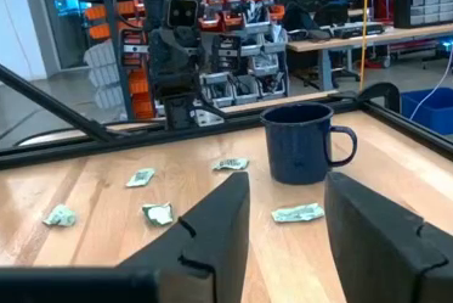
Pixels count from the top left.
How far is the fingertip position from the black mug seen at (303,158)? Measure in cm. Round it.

41 centimeters

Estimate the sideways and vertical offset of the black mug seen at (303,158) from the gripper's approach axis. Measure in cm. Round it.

6 centimeters right, then 17 centimeters down

